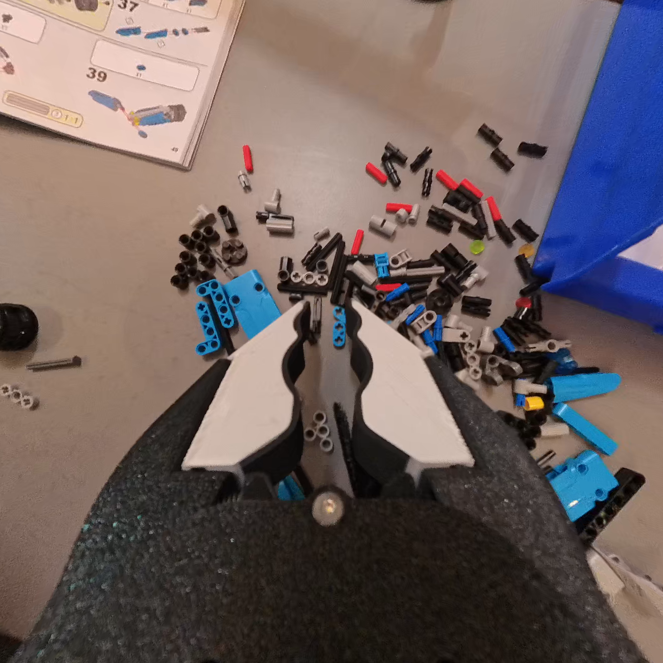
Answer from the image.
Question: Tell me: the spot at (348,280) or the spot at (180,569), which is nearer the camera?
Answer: Going with the spot at (180,569).

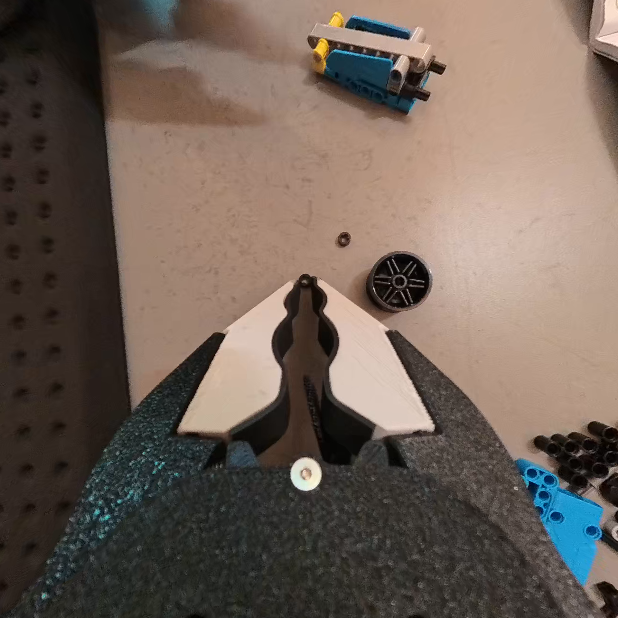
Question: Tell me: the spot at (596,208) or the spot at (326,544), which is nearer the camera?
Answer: Going with the spot at (326,544).

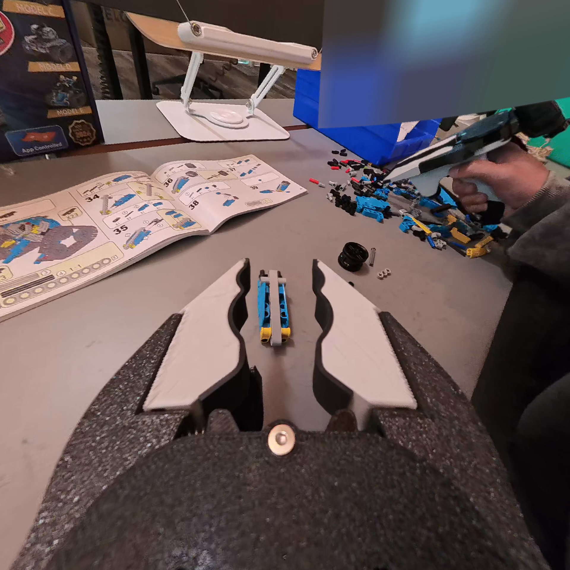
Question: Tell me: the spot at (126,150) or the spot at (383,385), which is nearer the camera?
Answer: Going with the spot at (383,385).

